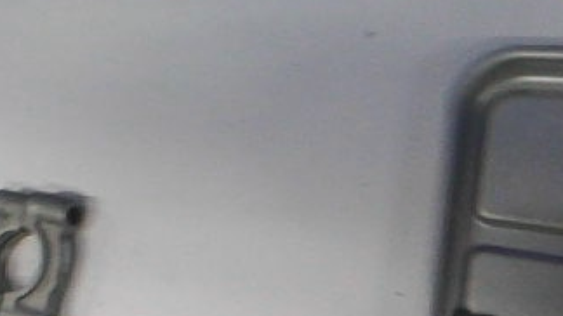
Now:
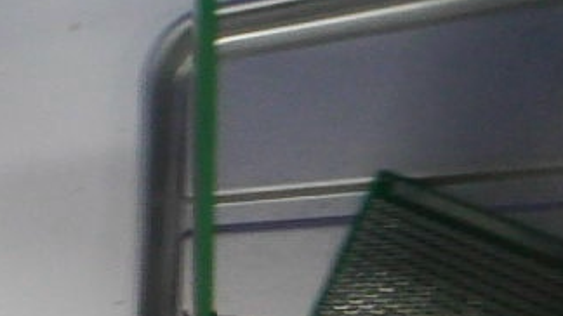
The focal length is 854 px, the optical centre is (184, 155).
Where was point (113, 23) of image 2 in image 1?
[419, 38]
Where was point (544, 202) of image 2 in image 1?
out of view
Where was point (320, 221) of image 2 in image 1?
out of view
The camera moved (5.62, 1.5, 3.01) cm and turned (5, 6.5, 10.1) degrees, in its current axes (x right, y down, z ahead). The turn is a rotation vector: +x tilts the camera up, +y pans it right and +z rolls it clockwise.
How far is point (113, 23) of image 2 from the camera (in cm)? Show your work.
In image 1: (419, 38)
Lens distortion: small
Without the rotation = (419, 38) rotated by (-5, -6.5, -10.1) degrees = (299, 85)
Shift in x = 299 - 113 = 186 px
Pixels from centre = 299 - 184 = 115 px
Depth = (focal length * move right - pixels from centre * move ahead) / shift = (854 * 5.62 - 115 * 3.01) / 186 = (4799.48 - 346.15) / 186 = 4453.33 / 186 = 23.9 cm
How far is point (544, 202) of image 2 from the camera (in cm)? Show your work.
In image 1: out of view, so can't triangulate
Depth ≈ 17.7 cm
